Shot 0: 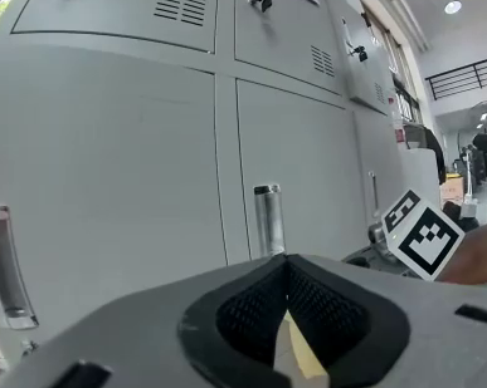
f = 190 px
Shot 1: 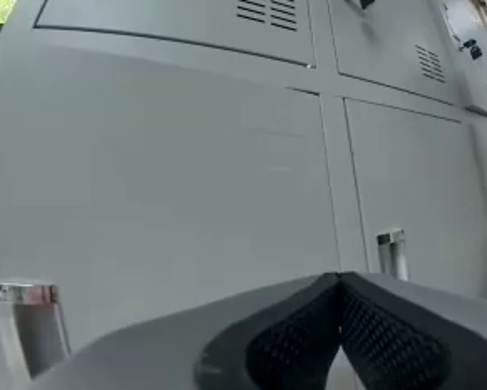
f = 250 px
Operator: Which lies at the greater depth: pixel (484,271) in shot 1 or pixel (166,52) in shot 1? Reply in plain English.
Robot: Ranking pixel (484,271) in shot 1 and pixel (166,52) in shot 1 by depth, the farther comes out as pixel (484,271) in shot 1.
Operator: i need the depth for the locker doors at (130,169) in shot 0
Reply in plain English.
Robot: The locker doors at (130,169) in shot 0 has a depth from the camera of 7.0 inches.
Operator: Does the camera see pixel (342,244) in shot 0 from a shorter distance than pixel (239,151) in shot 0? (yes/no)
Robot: no
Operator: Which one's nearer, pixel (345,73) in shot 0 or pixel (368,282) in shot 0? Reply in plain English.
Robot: Of pixel (345,73) in shot 0 and pixel (368,282) in shot 0, the camera is closer to pixel (368,282) in shot 0.
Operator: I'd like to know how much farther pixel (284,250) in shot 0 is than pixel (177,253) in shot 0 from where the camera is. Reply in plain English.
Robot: The depth gap between pixel (177,253) in shot 0 and the farther pixel (284,250) in shot 0 is 2.6 inches.
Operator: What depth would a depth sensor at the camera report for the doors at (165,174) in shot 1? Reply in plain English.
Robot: The camera sees the doors at (165,174) in shot 1 at a depth of 7.2 inches.
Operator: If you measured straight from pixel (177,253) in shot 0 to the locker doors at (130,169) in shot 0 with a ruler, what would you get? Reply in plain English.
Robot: The real-world distance between pixel (177,253) in shot 0 and the locker doors at (130,169) in shot 0 is approximately 3.8 inches.
